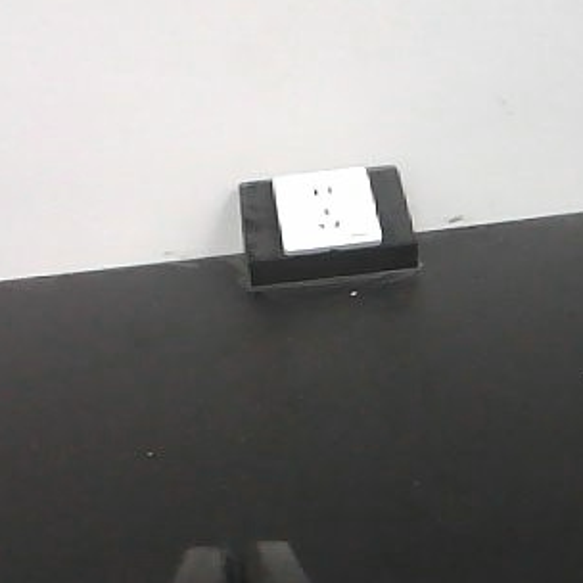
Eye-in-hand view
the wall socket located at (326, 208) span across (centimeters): 8.6
